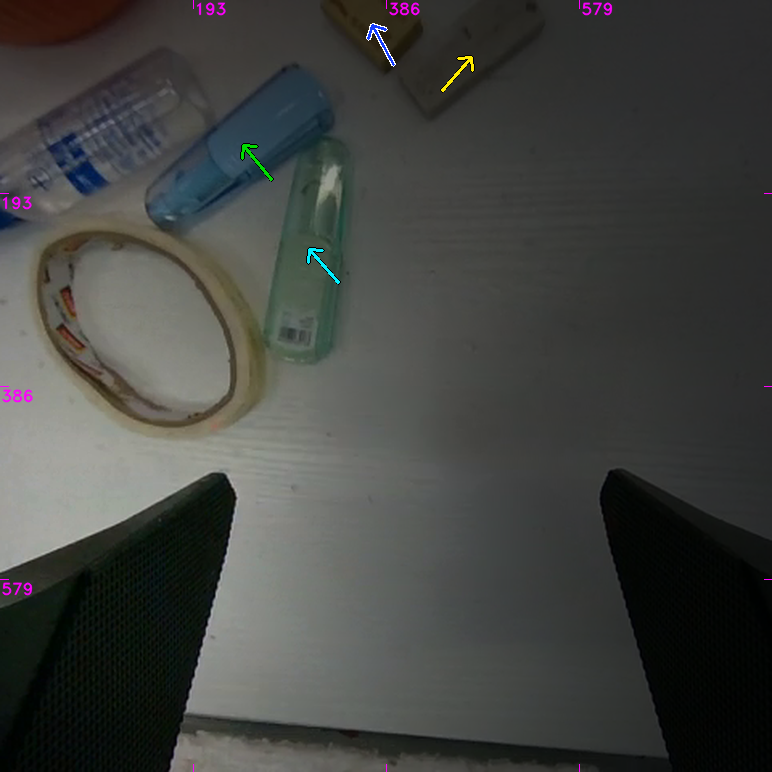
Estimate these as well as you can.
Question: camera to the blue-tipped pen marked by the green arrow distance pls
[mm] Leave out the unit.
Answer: 240

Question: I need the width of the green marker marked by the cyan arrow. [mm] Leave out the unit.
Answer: 25

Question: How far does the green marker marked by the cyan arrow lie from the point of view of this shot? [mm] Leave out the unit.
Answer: 241

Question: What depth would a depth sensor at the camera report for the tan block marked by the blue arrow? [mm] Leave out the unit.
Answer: 229

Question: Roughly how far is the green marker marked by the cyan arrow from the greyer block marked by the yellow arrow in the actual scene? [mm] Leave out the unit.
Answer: 92

